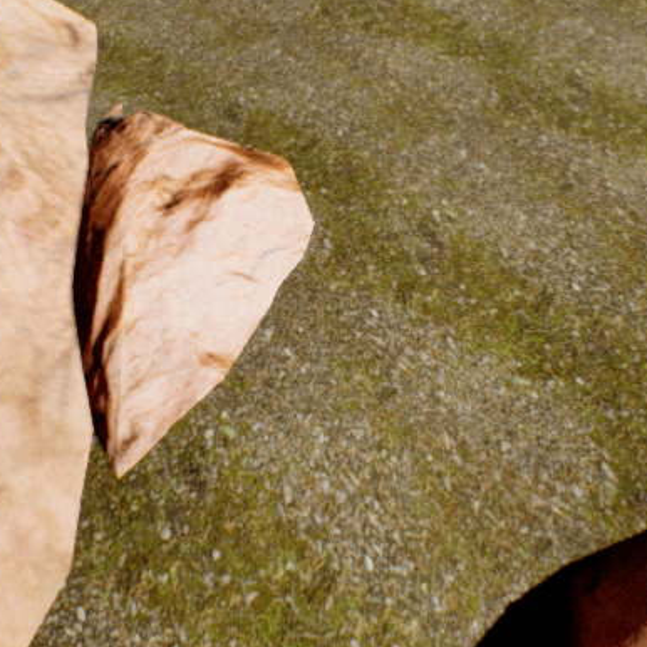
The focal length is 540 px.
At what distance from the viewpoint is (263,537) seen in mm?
3961

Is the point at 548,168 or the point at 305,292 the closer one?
the point at 305,292

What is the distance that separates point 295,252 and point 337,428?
1804 millimetres

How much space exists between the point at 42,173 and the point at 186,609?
4.76 metres

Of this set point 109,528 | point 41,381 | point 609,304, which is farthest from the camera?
point 609,304

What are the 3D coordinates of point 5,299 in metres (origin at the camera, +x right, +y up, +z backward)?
(-2.88, 0.24, -4.87)

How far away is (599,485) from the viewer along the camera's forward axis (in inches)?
169

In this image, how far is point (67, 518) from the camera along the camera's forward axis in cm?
407

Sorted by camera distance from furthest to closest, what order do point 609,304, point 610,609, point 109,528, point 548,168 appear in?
1. point 548,168
2. point 609,304
3. point 109,528
4. point 610,609

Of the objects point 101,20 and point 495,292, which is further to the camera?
point 101,20

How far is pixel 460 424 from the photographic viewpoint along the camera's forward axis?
4.47 meters

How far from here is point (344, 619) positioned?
3.79 m

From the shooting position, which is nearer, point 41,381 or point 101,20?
point 41,381

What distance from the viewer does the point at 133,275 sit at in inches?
187

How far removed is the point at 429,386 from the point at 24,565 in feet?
10.6

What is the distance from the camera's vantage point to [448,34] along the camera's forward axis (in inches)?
275

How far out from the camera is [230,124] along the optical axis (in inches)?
252

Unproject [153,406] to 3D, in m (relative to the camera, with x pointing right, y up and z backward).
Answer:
(-1.38, -0.65, -4.42)

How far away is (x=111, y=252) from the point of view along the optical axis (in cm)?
496

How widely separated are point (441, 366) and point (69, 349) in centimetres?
331

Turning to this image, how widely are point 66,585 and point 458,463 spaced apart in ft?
9.65

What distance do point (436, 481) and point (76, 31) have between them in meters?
7.93

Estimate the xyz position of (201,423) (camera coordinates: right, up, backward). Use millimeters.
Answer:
(-967, -775, -4366)
